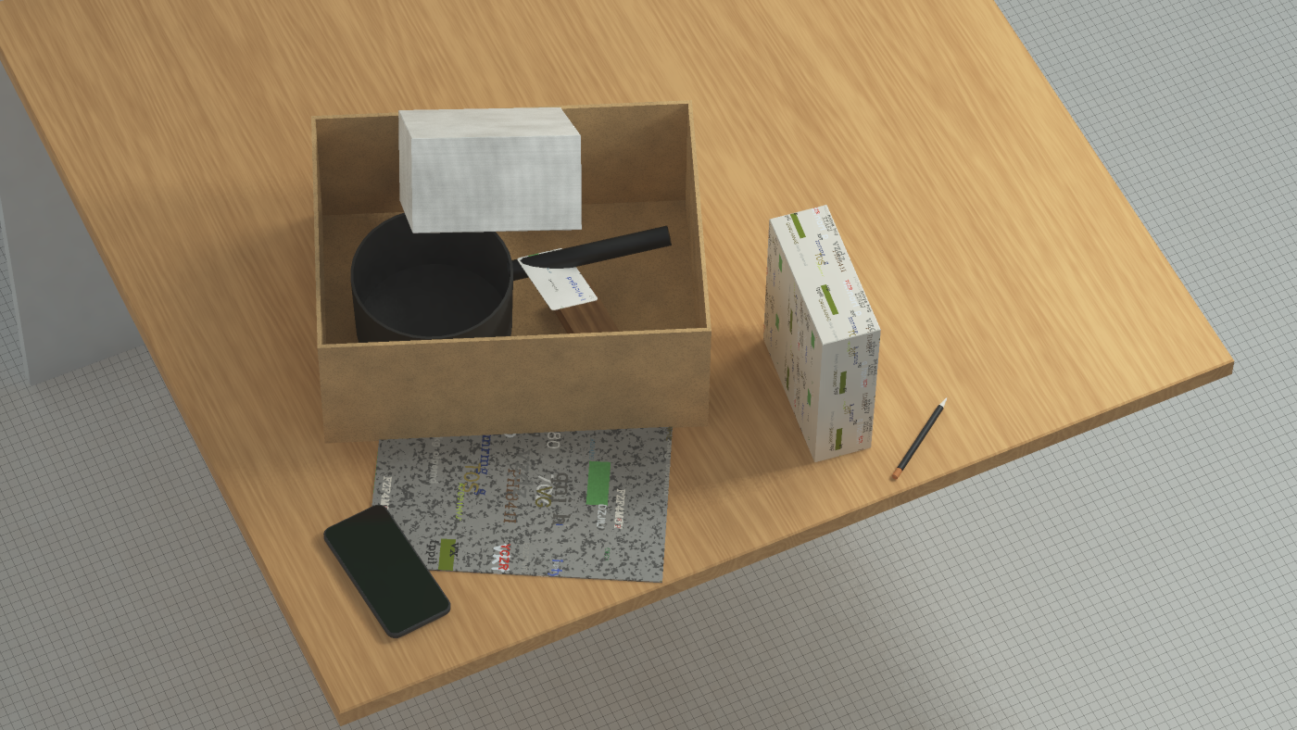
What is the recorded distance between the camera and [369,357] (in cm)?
496.5

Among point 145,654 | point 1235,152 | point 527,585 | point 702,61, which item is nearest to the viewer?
point 527,585

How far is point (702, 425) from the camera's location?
16.735 feet

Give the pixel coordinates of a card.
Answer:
(560, 285)

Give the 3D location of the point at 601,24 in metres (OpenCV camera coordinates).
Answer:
(-0.052, -0.378, 5.415)

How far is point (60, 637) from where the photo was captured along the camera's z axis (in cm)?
579.3

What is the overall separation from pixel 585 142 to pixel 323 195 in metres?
0.29

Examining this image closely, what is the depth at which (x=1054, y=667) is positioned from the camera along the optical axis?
5.78m

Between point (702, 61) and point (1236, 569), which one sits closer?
point (702, 61)

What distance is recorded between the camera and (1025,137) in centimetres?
532.9

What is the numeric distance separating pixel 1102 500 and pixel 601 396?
1.07 m

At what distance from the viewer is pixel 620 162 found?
5.21 metres

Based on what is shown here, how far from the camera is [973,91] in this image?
5.37m

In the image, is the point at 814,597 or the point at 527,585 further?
the point at 814,597

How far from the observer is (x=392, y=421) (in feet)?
16.60

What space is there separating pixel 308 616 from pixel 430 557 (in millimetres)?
142

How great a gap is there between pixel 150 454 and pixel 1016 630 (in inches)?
42.26

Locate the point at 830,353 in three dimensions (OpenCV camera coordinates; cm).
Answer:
(18.3, -1.2, 492.2)
